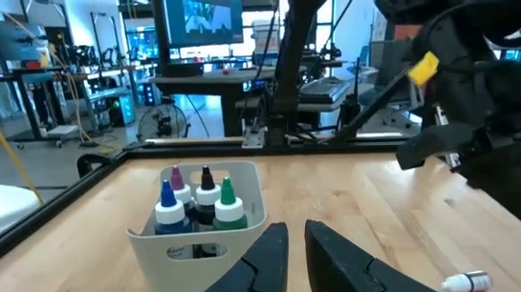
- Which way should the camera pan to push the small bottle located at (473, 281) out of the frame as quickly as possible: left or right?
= left
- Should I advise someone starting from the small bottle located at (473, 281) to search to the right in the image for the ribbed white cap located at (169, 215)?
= no
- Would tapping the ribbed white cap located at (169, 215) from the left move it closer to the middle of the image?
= yes
